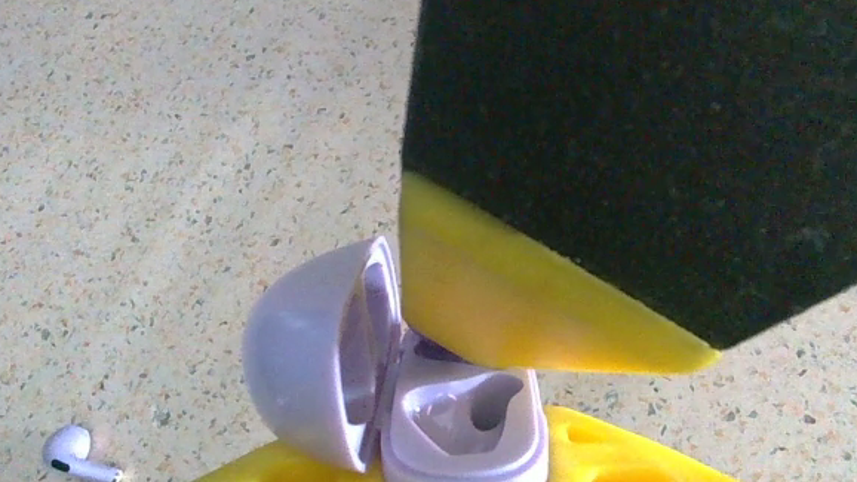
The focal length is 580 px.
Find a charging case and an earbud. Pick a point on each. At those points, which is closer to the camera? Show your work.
Charging case: pixel (347, 383), depth: about 6.4 cm
Earbud: pixel (67, 450), depth: about 21.8 cm
Compare the depths: 6.4 < 21.8
Answer: charging case
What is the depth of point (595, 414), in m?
0.20
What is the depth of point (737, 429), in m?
0.19
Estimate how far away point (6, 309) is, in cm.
25.7
